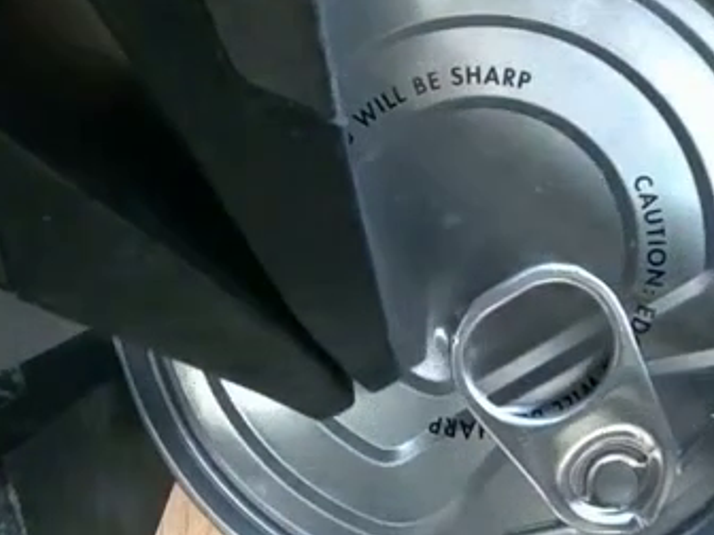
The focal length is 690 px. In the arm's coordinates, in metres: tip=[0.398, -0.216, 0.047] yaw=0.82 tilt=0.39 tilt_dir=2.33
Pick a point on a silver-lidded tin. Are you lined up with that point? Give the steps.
Silver-lidded tin: at (593, 126)
Spot straight below the gripper: (480, 322)
Offset right in the image ≈ 0.011 m
Offset up in the image ≈ 0.027 m
Image right, in the arm's axes = (cos(yaw), sin(yaw)) = (cos(0.82), sin(0.82)) = (0.682, 0.731)
Image up, in the arm's axes = (-sin(yaw), cos(yaw)) = (-0.731, 0.682)
Move = offset right × image right + offset up × image up = 0.011 × (0.682, 0.731) + 0.027 × (-0.731, 0.682) = (-0.012, 0.026) m
Target = tip + move = (0.398, -0.216) + (-0.012, 0.026) = (0.386, -0.190) m
Distance to move = √((-0.012)² + 0.026²) = 0.029 m
Lined up (within 0.02 m)? 0.029 ≥ 0.02, so no
